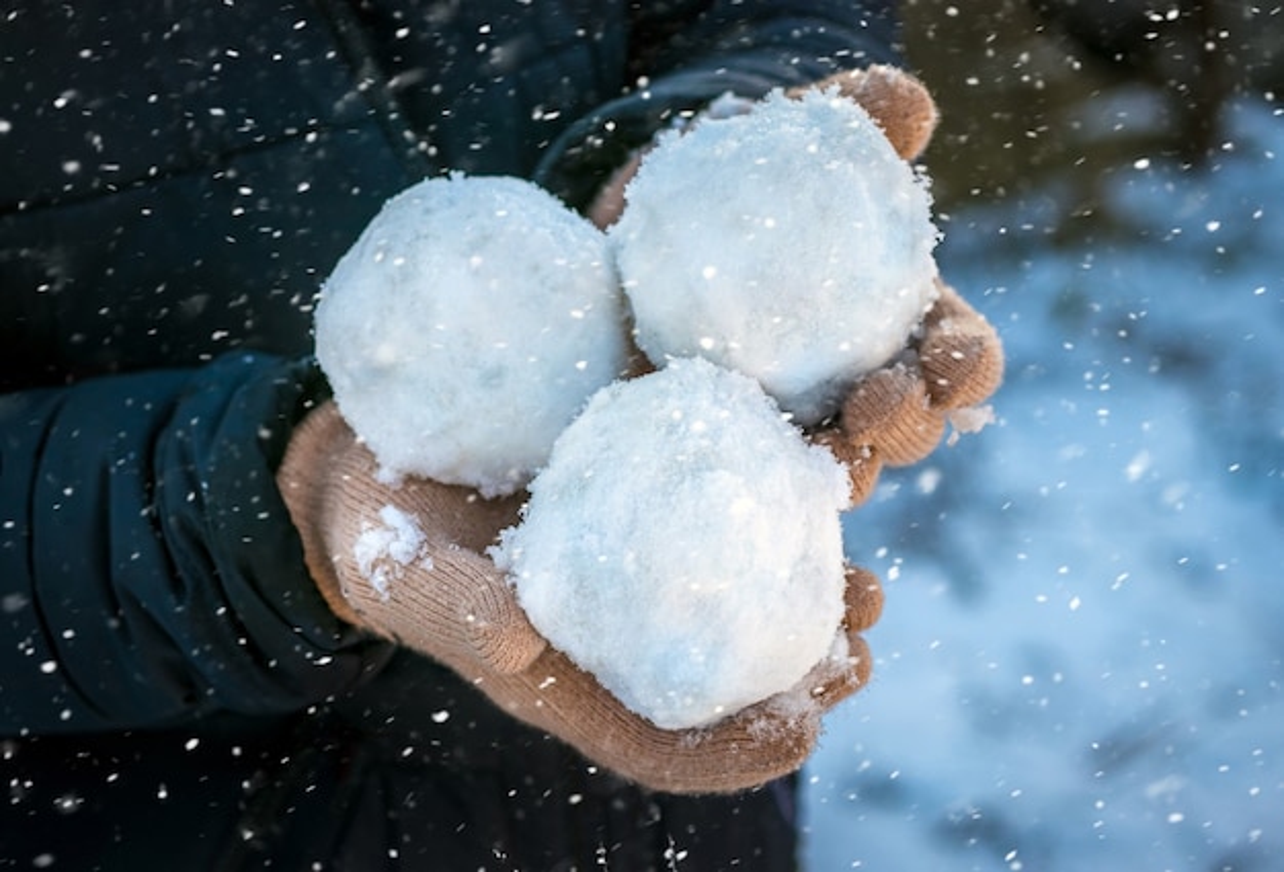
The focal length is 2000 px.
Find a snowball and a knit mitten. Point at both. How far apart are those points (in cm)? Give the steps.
Snowball: pixel (684, 544), depth ≈ 46.2 cm
Knit mitten: pixel (491, 635), depth ≈ 46.2 cm
Difference in the image plane ≈ 4.9 cm
Depth difference = 46.2 - 46.2 = 0.0 cm
Straight-line distance = √(difference in the image plane² + depth difference²) = √(4.9² + 0.0²) = 4.9 cm
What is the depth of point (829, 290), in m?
0.48
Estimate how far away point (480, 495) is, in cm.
51.7
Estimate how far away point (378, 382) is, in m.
0.50
